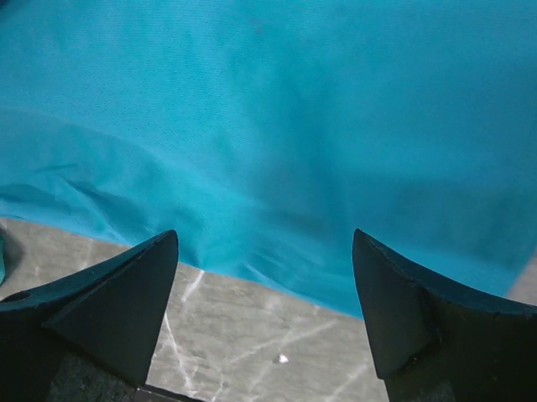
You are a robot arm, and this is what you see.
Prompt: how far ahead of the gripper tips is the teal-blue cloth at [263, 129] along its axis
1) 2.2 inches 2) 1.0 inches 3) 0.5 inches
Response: 1) 2.2 inches

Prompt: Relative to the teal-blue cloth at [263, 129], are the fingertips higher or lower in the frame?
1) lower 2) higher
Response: 1) lower

